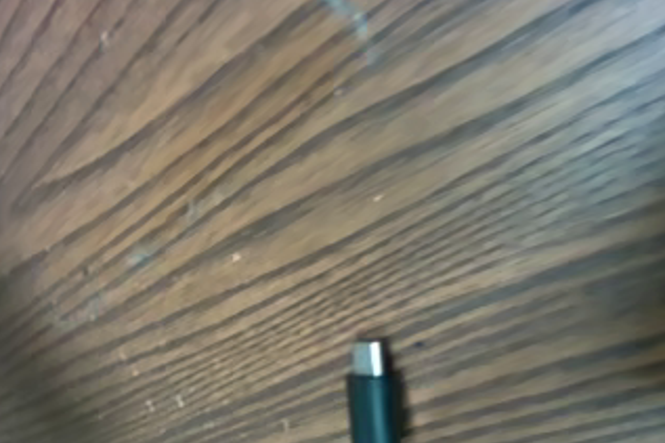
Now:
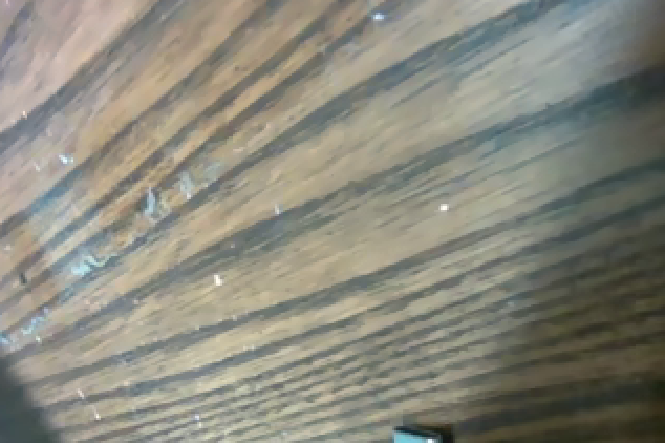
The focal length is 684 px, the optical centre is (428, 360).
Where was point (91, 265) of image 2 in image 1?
[142, 256]
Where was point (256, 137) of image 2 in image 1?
[265, 162]
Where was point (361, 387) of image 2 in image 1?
[330, 319]
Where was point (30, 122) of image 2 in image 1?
[105, 160]
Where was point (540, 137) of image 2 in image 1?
[429, 155]
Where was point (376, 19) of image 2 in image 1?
[337, 93]
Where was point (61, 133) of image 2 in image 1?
[128, 166]
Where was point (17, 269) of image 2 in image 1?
[81, 265]
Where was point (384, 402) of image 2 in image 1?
[345, 327]
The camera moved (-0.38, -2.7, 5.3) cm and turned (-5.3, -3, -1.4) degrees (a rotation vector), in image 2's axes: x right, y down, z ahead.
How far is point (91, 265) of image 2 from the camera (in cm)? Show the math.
In image 1: (142, 256)
Lens distortion: small
Corrected for the turn = (142, 256) rotated by (5.3, 3, 1.4) degrees = (182, 186)
Shift in x = 182 - 91 = 91 px
Pixels from centre = 182 - 428 = -246 px
Depth = (focal length * move right - pixels from centre * move ahead) / shift = (684 * (-0.38) - (-246) * 5.3) / 91 = (-259.92 - (-1303.8)) / 91 = 1043.88 / 91 = 11.5 cm
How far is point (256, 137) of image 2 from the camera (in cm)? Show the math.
In image 1: (265, 162)
Lens distortion: small
Corrected for the turn = (265, 162) rotated by (5.3, 3, 1.4) degrees = (304, 90)
Shift in x = 304 - 256 = 48 px
Pixels from centre = 304 - 428 = -124 px
Depth = (focal length * move right - pixels from centre * move ahead) / shift = (684 * (-0.38) - (-124) * 5.3) / 48 = (-259.92 - (-657.2)) / 48 = 397.28 / 48 = 8.3 cm
